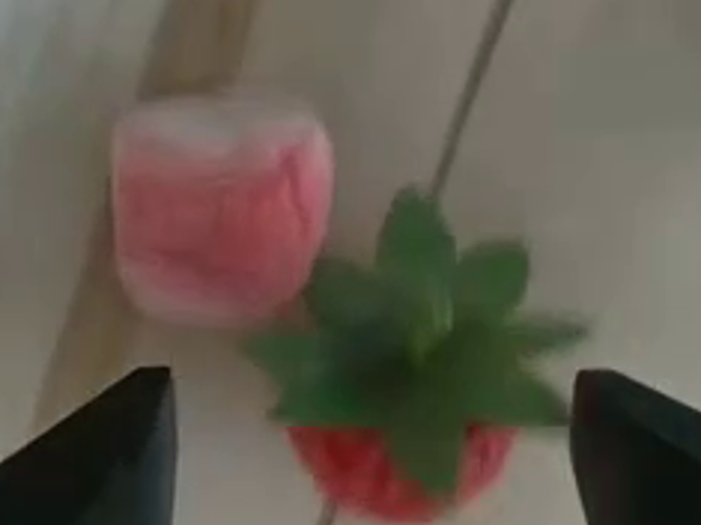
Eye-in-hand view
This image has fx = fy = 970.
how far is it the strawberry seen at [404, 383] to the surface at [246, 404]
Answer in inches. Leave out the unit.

1.1

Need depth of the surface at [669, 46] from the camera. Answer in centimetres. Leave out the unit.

15.1

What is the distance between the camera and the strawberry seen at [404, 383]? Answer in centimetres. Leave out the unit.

12.6

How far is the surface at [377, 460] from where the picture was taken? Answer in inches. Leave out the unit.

4.9

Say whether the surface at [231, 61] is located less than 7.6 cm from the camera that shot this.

no

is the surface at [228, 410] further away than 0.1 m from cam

yes

